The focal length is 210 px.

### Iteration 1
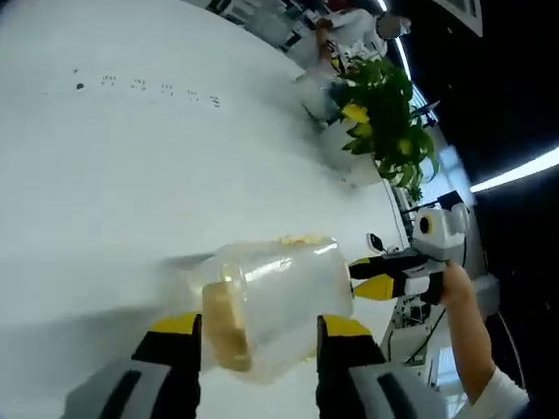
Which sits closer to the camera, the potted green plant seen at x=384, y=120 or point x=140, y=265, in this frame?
point x=140, y=265
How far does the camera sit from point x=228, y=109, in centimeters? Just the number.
31.6
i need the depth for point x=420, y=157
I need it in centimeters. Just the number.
41.8
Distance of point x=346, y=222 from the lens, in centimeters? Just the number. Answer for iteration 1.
49.8

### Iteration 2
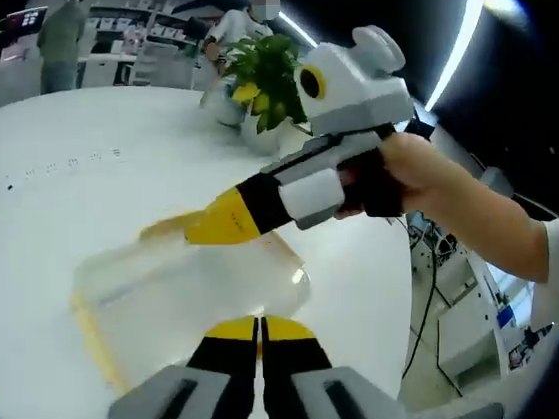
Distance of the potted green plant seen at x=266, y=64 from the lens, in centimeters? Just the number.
38.7
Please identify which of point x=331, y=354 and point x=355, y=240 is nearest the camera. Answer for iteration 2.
point x=331, y=354
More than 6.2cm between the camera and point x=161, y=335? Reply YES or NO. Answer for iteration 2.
YES
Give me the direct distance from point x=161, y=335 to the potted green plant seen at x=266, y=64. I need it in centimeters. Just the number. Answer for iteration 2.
50.4
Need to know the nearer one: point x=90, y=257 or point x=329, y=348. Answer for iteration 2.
point x=90, y=257
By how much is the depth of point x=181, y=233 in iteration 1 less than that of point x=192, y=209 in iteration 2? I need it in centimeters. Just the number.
9.1
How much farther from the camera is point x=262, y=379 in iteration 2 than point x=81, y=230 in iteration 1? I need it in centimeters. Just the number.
3.7
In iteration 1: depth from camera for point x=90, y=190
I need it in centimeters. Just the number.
12.7
